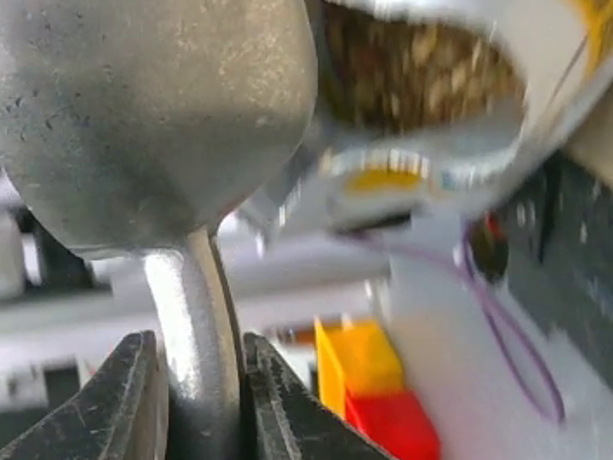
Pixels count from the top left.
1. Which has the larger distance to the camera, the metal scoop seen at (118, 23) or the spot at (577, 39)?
the spot at (577, 39)
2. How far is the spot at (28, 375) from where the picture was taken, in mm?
about 1292mm
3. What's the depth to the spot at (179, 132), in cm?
about 9.2cm
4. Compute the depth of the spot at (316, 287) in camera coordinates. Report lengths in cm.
about 93.6cm
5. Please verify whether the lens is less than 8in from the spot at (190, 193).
yes
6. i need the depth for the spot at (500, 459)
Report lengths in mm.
about 641mm
